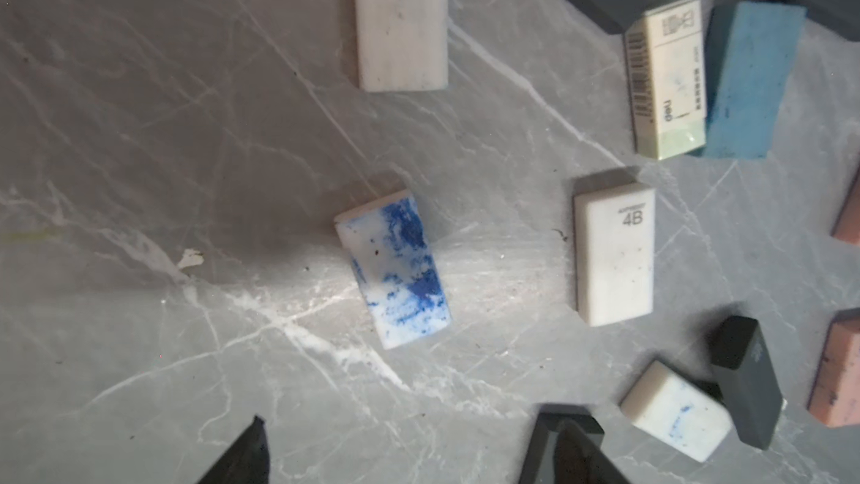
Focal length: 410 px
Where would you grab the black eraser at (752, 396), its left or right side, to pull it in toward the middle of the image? Left
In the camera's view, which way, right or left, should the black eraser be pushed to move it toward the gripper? Left
